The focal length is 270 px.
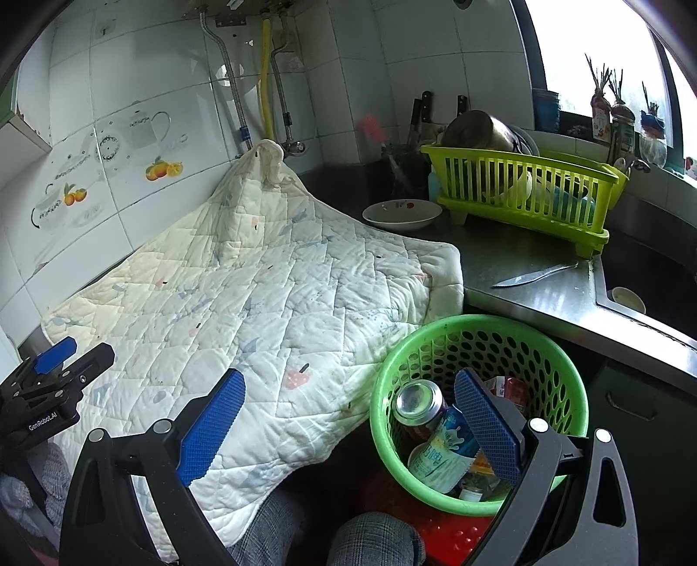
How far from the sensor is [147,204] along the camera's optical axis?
485 millimetres

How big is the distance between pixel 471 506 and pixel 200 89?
3.009 ft

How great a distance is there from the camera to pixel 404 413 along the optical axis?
29.2 centimetres

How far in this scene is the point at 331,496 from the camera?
1.298 ft

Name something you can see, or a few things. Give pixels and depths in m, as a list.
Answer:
- lime dish rack (522,183): 0.392 m
- yellow pipe (263,87): 0.521 m
- knife (536,274): 0.358 m
- drink can (418,405): 0.290 m
- red carton (514,387): 0.296 m
- white bowl (400,213): 0.631 m

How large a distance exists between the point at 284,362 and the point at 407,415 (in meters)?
0.157

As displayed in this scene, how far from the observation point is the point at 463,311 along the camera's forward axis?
0.386 meters

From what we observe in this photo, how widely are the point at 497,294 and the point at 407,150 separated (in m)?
0.547

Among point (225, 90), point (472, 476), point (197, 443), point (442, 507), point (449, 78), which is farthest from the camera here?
point (449, 78)

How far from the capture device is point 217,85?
1.583ft

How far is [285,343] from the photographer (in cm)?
32.3

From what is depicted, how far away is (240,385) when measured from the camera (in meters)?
0.108

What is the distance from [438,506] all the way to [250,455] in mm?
187

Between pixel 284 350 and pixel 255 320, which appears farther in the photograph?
pixel 255 320

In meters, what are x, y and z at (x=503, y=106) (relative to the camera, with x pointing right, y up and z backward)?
(0.445, 0.544, -0.524)

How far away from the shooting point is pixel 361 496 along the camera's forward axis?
1.258 feet

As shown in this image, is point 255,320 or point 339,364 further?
point 255,320

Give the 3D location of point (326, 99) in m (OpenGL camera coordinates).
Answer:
(-0.065, 0.605, -0.659)
